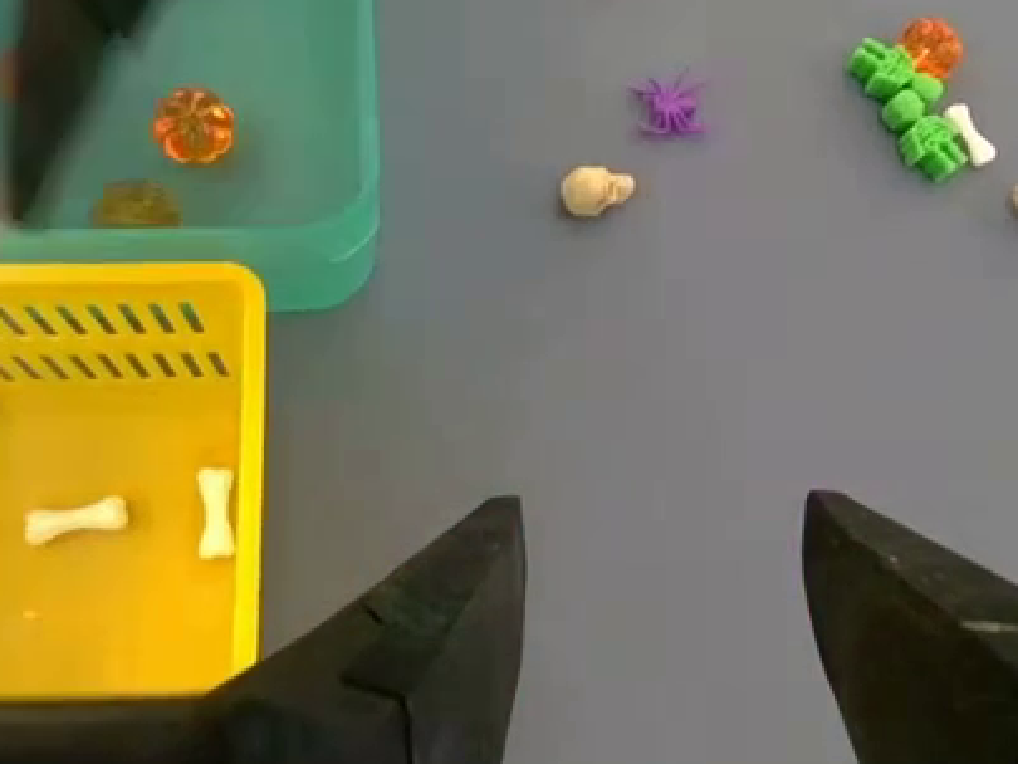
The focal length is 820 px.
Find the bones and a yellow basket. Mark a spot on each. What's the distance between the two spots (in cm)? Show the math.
Bones: pixel (79, 523), depth ~ 21.8 cm
Yellow basket: pixel (36, 649), depth ~ 21.3 cm
Offset in the image plane ~ 3.3 cm
Depth offset = 21.8 - 21.3 = 0.5 cm
Straight-line distance = sqrt(offset in the image plane**2 + depth offset**2) = sqrt(3.3**2 + 0.5**2) = 3.3 cm
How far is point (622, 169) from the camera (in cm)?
27.9
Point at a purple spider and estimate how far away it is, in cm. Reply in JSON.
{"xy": [667, 104], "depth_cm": 28.5}
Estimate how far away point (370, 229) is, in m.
0.209
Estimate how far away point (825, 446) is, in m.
0.262
